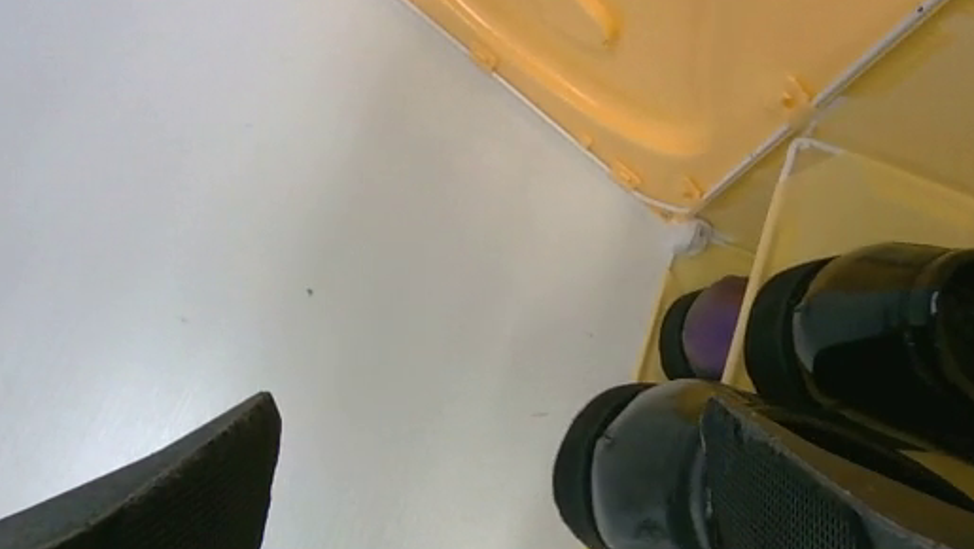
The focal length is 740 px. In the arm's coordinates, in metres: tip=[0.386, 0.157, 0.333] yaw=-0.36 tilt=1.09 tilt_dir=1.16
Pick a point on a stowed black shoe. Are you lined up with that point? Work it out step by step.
Stowed black shoe: at (967, 351)
Where the gripper would land, going straight down: (438, 456)
Error right in the image ≈ 0.160 m
Error up in the image ≈ 0.025 m
Image right, in the arm's axes = (cos(yaw), sin(yaw)) = (cos(-0.36), sin(-0.36)) = (0.936, -0.352)
Image up, in the arm's axes = (-sin(yaw), cos(yaw)) = (0.352, 0.936)
Move = error right × image right + error up × image up = 0.160 × (0.936, -0.352) + 0.025 × (0.352, 0.936) = (0.159, -0.033) m
New position = tip + move = (0.386, 0.157) + (0.159, -0.033) = (0.545, 0.124) m
Length of the move = √(0.159² + (-0.033)²) = 0.162 m
Lined up (within 0.02 m)? 0.162 ≥ 0.02, so no
